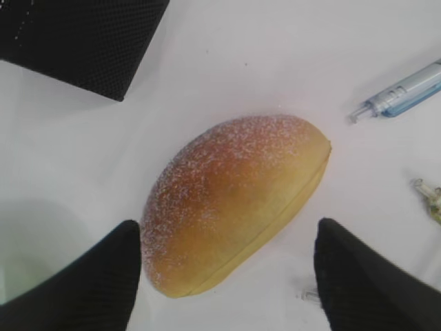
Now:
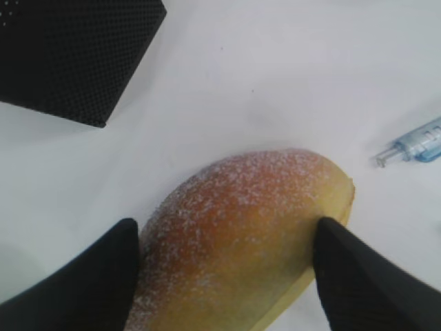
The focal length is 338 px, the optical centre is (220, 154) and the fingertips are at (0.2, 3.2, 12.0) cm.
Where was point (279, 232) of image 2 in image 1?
[265, 180]
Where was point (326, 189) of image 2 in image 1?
[305, 148]
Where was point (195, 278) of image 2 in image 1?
[200, 212]
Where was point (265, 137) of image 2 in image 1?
[258, 103]
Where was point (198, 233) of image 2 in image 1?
[203, 179]
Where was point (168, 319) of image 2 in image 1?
[180, 241]
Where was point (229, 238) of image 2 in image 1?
[226, 184]
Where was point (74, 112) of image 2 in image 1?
[99, 87]
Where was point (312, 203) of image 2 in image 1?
[293, 159]
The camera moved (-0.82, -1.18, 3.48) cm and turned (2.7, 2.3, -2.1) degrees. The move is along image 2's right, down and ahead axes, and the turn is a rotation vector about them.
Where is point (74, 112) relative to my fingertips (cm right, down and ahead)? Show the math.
Same point in image 1: (99, 87)
Lens distortion: small
Without the rotation = (99, 87) rotated by (-2.7, -2.3, 2.1) degrees = (87, 98)
Disparity in y = 98 − 112 = -14 px
Pixels from centre = 98 − 154 = -56 px
Depth = (focal length × move down − pixels from centre × move ahead) / disparity = (338 × (-1.18) − (-56) × 3.48) / (-14) = (-398.84 − (-194.88)) / (-14) = -203.96 / (-14) = 14.6 cm
Right of the camera = (x − centre x) × depth / focal length = (74 − 220) × 14.6 / 338 = -6.3 cm
Down from the camera = (y − centre y) × depth / focal length = (112 − 154) × 14.6 / 338 = -1.8 cm
Offset = (right, down, depth) − fingertips = (-6.3, -1.8, 14.6) − (0.2, 3.2, 12.0) = (-6.5, -5.0, 2.6) cm
Between the fingers? no
